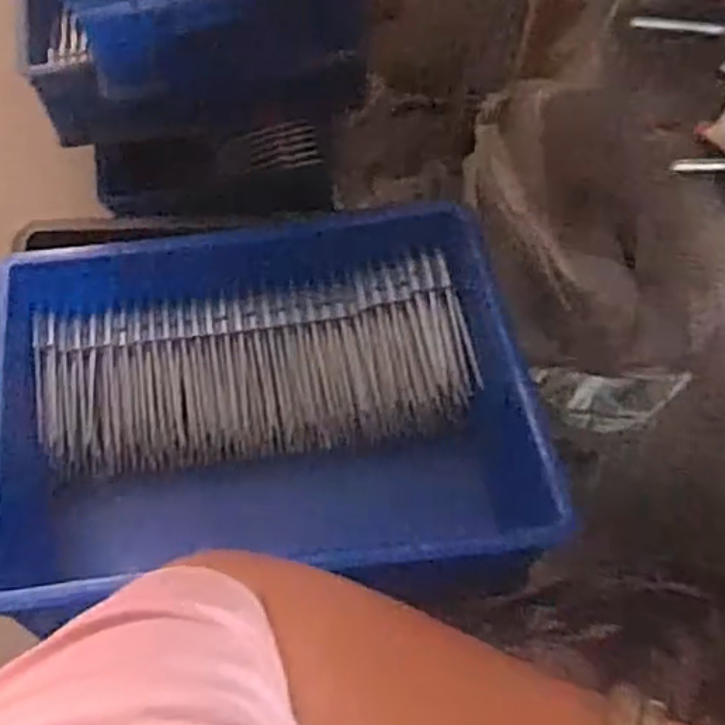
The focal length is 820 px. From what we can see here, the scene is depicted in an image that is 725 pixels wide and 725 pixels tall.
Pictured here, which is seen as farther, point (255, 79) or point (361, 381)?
point (255, 79)

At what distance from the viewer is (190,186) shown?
1020 millimetres

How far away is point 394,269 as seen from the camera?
2.339 ft

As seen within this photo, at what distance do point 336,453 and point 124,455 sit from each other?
18.4 cm

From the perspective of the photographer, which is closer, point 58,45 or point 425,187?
point 58,45

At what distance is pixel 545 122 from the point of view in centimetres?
93.5

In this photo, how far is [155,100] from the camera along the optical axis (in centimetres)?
95.3

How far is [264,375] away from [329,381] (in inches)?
2.22

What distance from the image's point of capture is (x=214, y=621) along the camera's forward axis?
13.00 inches

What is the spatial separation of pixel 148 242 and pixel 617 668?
47.9 cm

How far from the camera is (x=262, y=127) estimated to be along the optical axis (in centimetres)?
100.2

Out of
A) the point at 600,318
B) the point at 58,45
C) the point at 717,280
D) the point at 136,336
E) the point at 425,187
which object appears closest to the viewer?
the point at 717,280

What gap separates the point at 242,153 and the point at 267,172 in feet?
0.132

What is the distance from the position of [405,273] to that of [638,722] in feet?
1.403

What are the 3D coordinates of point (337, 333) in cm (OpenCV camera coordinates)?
(-2.3, -2.6, 71.2)

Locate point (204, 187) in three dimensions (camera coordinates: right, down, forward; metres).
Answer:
(-0.203, -0.224, 1.026)

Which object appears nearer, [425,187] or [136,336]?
[136,336]

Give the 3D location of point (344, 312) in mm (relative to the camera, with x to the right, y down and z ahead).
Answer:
(-17, -44, 709)

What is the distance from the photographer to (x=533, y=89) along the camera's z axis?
3.056 ft

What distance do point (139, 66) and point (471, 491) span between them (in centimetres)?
52.9

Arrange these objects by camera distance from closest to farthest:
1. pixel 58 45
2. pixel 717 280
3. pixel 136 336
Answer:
pixel 717 280 < pixel 136 336 < pixel 58 45

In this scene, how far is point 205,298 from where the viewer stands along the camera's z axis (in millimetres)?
705

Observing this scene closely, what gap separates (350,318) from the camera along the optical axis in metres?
0.710
